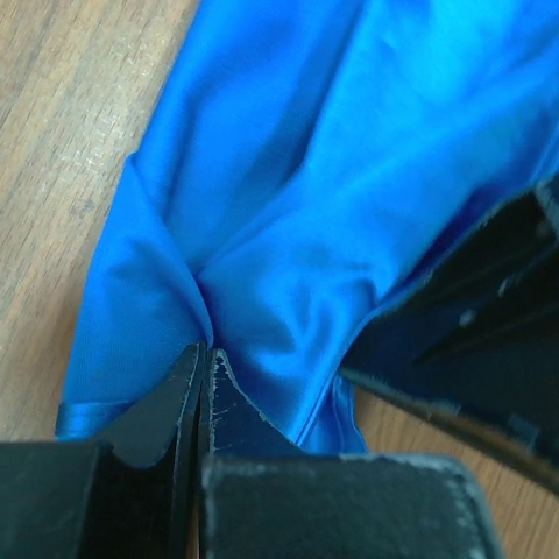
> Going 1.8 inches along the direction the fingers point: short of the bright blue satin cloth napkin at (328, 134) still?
yep
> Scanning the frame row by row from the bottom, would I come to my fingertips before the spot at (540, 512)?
nope
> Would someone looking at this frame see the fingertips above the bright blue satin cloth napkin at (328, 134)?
nope
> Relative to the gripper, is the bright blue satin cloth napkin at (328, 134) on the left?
nope
